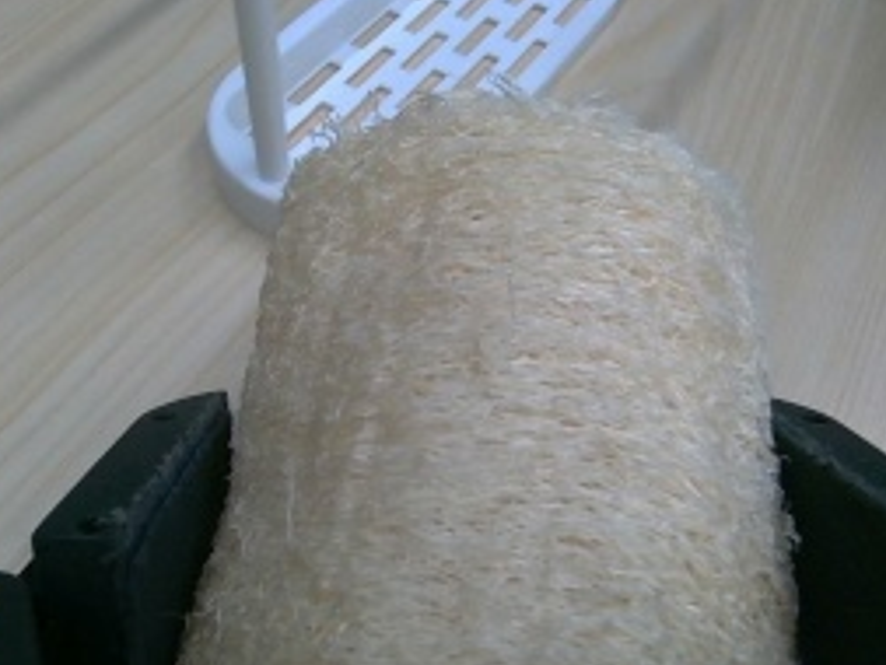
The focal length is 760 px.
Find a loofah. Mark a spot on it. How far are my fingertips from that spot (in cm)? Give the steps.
Where the fingertips would meet: at (474, 446), depth: about 11.4 cm
Loofah: at (492, 484), depth: about 6.4 cm
Forward = object depth - fingertip depth = 6.4 - 11.4 = -5.0 cm
Right of the fingertips: about -0.3 cm
Down from the fingertips: about 0.0 cm
Total distance = sqrt(forward^2 + right^2 + down^2) = sqrt((-5.0)^2 + (-0.3)^2 + 0.0^2) = 5.0 cm
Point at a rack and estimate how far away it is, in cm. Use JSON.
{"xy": [439, 57], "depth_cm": 23.1}
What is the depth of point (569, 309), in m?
0.072
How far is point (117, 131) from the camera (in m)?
0.212
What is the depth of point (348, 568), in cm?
6.2
